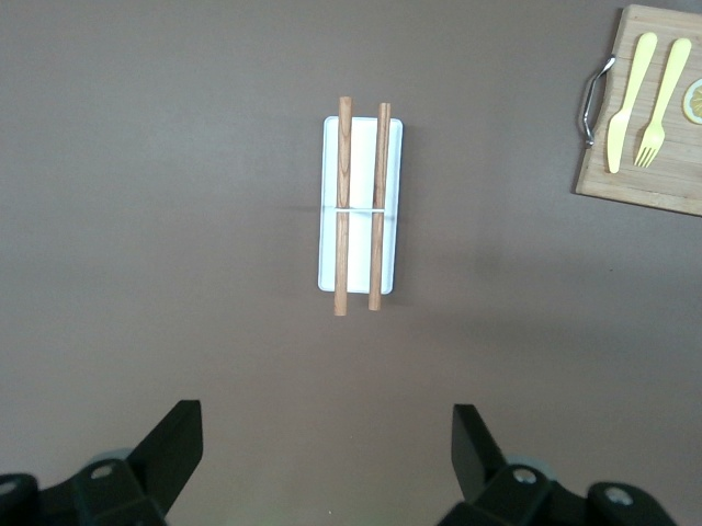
Relative to the camera, is point (376, 472) nearer than point (585, 192)? No.
How far would I have to move to get from point (42, 70) to point (496, 172) in a straight line? (Unit: mm) A rough figure will do. 642 millimeters.
How far apart are point (387, 218) and point (579, 250) in real space, point to point? (Unit: mm) A rough figure will do. 274 millimeters.
Measure how far point (680, 78) and point (376, 472) are from each other. (Unit: mm) A rough figure will do. 691 millimeters.
